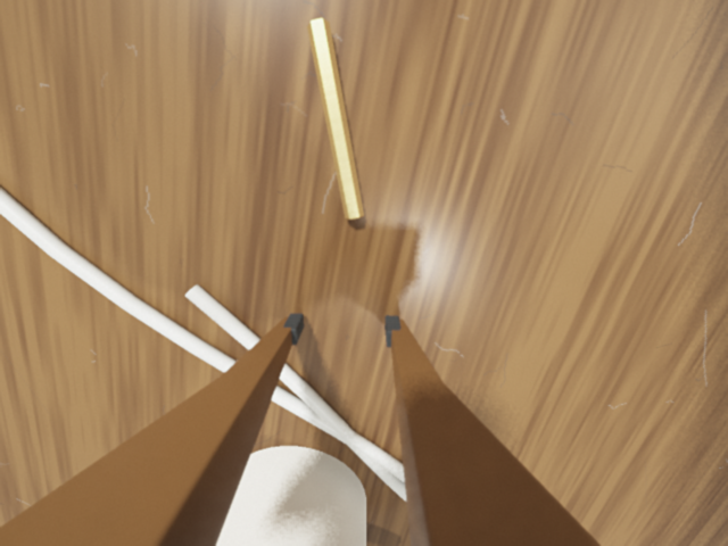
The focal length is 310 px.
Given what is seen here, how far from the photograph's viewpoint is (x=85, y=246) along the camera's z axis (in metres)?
0.136

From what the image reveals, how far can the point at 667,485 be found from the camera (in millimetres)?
178

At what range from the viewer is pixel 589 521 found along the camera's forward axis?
188mm

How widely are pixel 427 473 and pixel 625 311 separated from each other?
0.455ft

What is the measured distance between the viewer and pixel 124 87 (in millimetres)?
117

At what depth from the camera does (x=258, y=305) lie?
0.144 metres

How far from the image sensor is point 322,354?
0.500 feet

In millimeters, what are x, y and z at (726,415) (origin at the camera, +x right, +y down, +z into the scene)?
(189, 74, 163)

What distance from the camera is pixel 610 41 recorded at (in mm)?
111

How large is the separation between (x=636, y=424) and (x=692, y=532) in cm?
10.0

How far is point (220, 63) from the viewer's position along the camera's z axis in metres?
0.114

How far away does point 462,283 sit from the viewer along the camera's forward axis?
0.141m

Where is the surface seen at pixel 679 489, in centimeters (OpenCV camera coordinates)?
(18.1, 12.4, 17.9)

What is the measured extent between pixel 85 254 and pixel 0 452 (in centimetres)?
13.8

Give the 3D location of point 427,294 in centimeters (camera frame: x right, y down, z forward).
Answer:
(2.9, 1.0, 14.2)
